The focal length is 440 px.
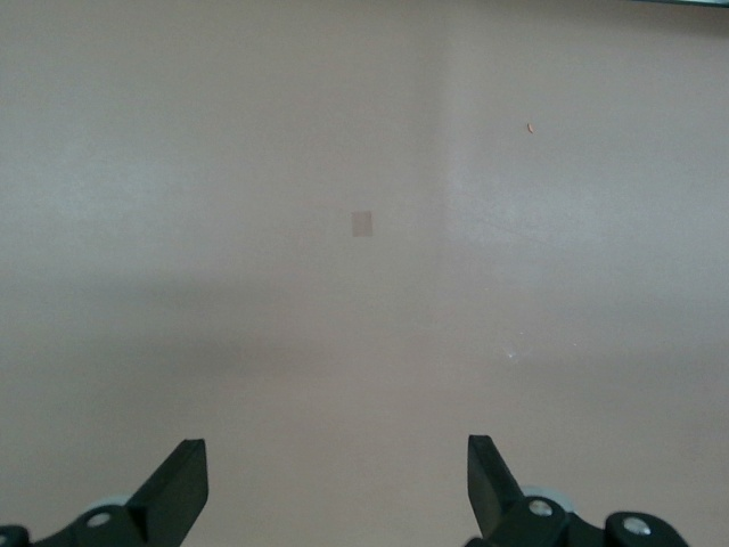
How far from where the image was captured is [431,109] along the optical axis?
51.6 centimetres

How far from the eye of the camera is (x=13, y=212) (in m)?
0.513

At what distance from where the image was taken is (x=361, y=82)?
0.510m

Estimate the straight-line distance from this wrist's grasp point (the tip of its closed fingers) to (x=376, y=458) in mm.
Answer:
428

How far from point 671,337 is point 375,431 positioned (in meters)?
0.393

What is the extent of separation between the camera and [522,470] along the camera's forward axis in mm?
566

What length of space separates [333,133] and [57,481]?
0.549 metres

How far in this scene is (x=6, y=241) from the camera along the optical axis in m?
0.516

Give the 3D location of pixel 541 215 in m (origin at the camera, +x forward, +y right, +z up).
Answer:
(0.533, 0.210, 0.076)

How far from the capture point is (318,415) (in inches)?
21.66

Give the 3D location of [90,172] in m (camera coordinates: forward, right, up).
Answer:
(0.512, -0.324, 0.124)

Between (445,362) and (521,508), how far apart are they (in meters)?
0.451

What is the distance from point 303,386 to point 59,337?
0.987ft

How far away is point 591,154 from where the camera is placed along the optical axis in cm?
52.7

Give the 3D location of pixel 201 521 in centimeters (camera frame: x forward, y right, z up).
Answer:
(56.0, -21.4, -31.1)

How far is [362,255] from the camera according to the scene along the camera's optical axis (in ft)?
1.744

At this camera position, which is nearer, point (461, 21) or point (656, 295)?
point (461, 21)

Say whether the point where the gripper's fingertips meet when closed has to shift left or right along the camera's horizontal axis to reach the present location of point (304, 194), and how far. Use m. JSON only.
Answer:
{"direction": "left", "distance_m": 0.064}

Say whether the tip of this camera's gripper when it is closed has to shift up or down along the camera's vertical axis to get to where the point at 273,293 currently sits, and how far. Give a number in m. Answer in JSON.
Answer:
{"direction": "up", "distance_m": 0.044}

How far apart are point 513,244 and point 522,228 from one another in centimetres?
2.2

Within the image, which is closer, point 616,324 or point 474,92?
point 474,92

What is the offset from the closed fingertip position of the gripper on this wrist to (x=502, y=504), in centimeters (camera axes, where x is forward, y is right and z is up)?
(-5.2, 4.5, 0.4)

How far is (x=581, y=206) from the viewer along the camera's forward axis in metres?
0.533

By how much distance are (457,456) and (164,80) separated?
575 millimetres
